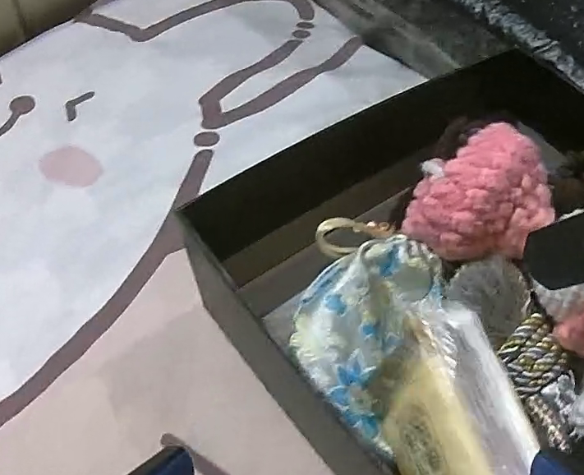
Between the yellow tissue pack at [458, 436] and the doll at [483, 199], the one that lies farther from the camera is the doll.
Relative to the camera, the spot at pixel [264, 99] is deeper than the black box at [281, 362] by 16.3 centimetres.
The direct distance between the floral pouch at [355, 305] and the doll at [483, 199] works out to 6.3 centimetres.
In this image, the depth of the floral pouch at [355, 305] is roughly 23.0 centimetres.
The depth of the spot at pixel [460, 392] is 17.4 centimetres.
The spot at pixel [310, 222] lies at roughly 29.0 centimetres from the camera.
The distance between the lens and the spot at pixel [26, 0] is 41.3 centimetres.
